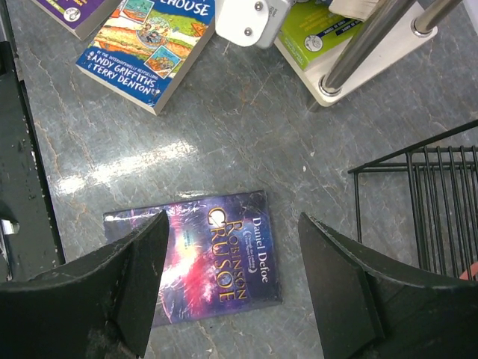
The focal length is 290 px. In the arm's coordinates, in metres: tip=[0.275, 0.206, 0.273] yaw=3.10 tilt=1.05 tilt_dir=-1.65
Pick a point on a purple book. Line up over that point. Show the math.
Purple book: at (80, 15)
Going straight down, the gripper lands at: (222, 228)
Error right in the image ≈ -0.205 m
Error up in the image ≈ 0.301 m
Image right, in the arm's axes = (cos(yaw), sin(yaw)) = (cos(3.10), sin(3.10)) = (-0.999, 0.042)
Image up, in the arm's axes = (-sin(yaw), cos(yaw)) = (-0.042, -0.999)
Move = error right × image right + error up × image up = -0.205 × (-0.999, 0.042) + 0.301 × (-0.042, -0.999) = (0.192, -0.309) m
New position = tip + move = (0.275, 0.206) + (0.192, -0.309) = (0.467, -0.103) m
Length of the move = √(0.192² + (-0.309)²) = 0.364 m
Lined up already (within 0.02 m)? 0.364 ≥ 0.02, so no
